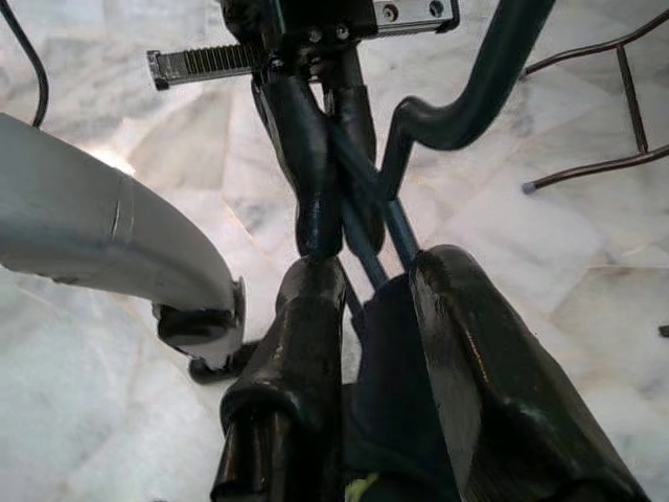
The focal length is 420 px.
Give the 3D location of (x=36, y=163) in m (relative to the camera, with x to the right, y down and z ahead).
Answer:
(-0.165, -0.046, 0.232)

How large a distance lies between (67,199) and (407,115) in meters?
0.23

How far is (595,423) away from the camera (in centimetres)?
6.1

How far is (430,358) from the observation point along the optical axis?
82 millimetres

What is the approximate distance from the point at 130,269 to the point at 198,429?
53.0 centimetres

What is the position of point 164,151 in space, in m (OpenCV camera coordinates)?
(-0.412, -0.230, 1.019)

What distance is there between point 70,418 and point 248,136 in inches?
27.53

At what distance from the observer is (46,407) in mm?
747

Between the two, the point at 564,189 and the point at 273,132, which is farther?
the point at 564,189

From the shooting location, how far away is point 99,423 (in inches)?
28.89

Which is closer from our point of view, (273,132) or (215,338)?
(273,132)

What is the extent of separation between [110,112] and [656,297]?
1.34 m

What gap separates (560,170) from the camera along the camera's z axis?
98.7 cm

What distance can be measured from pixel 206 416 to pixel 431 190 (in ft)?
2.16

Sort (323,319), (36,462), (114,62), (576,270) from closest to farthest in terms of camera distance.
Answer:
1. (323,319)
2. (36,462)
3. (576,270)
4. (114,62)

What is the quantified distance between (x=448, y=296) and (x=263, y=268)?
810 mm

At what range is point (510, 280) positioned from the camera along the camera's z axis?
86.4 centimetres

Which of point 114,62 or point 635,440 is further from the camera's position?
point 114,62

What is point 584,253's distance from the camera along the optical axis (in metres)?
0.89

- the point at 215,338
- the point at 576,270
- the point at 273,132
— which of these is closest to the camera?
the point at 273,132

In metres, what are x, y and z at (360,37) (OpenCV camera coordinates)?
(0.010, -0.078, 0.156)

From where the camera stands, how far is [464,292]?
0.07 meters

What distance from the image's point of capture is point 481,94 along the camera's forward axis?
2.59 inches
